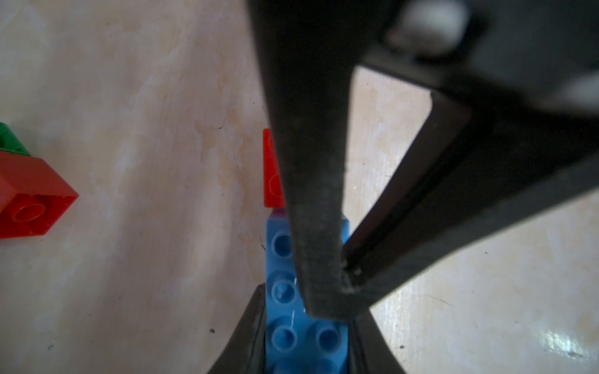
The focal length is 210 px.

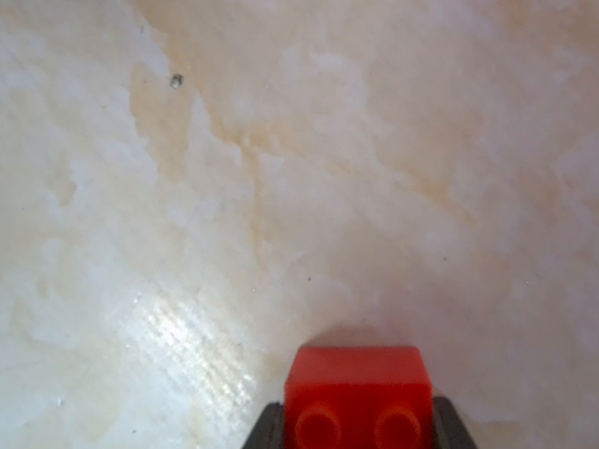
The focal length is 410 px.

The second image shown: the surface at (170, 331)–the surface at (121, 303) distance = 1.4 centimetres.
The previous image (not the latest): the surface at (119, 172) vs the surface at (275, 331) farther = The surface at (119, 172).
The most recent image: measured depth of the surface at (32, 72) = 11.6 centimetres.
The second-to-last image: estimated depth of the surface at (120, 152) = 14.5 centimetres.
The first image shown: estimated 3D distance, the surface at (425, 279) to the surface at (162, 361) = 17.2 centimetres.
